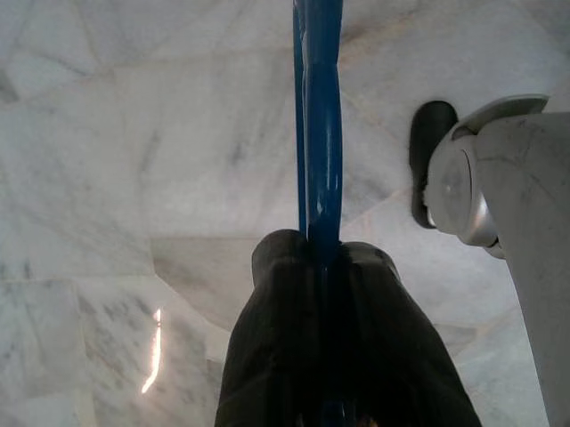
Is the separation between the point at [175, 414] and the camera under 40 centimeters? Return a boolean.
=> false
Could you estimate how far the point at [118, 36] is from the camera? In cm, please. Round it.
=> 63 centimeters
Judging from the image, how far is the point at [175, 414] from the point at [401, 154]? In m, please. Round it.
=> 0.81 meters
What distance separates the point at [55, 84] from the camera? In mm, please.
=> 687 millimeters
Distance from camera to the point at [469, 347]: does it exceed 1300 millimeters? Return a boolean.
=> false
